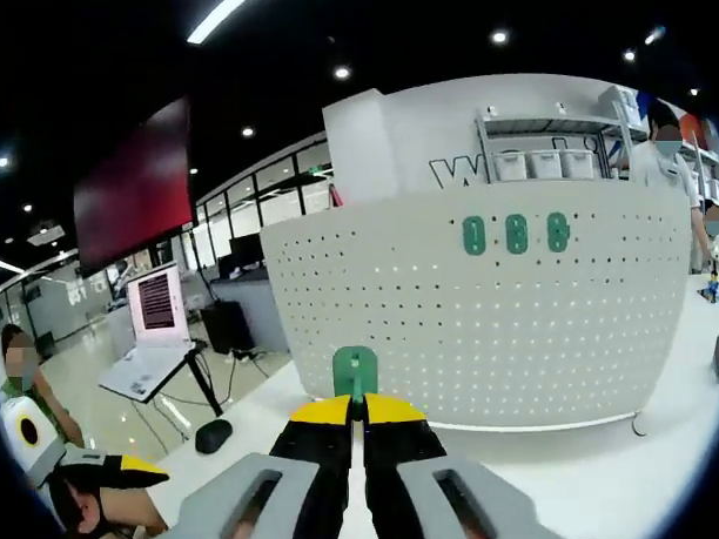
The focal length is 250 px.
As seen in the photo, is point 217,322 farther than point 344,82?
No

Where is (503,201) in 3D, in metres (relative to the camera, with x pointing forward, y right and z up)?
(0.234, 0.158, 0.077)

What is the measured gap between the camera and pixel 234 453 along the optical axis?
1.062 feet

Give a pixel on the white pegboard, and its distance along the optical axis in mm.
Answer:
[471, 330], 289 mm

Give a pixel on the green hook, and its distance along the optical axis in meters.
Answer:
(355, 371), 0.129 meters

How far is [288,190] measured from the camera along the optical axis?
12.972 ft

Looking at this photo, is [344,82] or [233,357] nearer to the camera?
[233,357]

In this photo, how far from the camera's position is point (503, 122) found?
1.59m

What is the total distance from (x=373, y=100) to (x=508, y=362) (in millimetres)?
2830

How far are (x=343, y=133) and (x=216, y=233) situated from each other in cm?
412.3

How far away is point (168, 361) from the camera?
48.8 centimetres

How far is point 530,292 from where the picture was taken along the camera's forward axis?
243mm

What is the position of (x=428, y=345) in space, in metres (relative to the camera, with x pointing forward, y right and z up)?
(0.324, 0.096, -0.105)

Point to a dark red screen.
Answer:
(136, 189)

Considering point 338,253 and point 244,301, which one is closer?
point 338,253

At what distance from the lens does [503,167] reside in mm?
1657

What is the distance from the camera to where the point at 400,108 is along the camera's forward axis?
240.7cm

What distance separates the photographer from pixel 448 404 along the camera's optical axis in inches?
13.09

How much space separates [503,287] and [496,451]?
260 millimetres

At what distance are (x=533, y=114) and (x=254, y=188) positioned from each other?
452.3 centimetres
